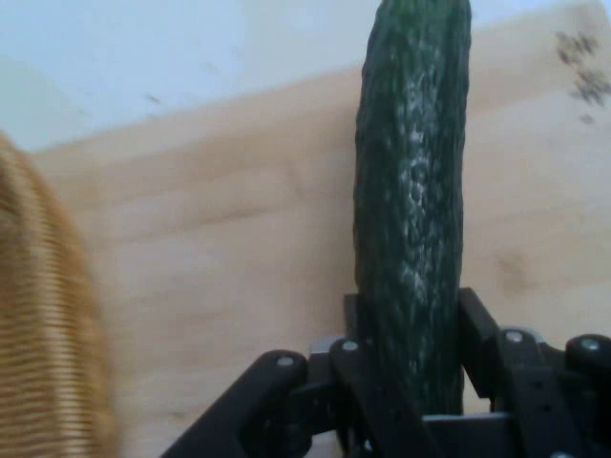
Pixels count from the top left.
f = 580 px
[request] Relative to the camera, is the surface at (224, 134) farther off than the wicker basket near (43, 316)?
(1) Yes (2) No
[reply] 1
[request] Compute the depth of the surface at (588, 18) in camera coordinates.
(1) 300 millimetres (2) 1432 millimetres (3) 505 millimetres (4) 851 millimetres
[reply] 1
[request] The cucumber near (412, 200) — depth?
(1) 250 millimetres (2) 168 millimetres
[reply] 2
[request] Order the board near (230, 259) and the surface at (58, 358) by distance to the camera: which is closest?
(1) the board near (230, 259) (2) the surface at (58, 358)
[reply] 2
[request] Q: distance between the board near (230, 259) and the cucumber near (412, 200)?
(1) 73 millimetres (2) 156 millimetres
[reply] 2
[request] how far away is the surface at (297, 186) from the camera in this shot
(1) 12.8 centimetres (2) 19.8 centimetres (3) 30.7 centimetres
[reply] 3
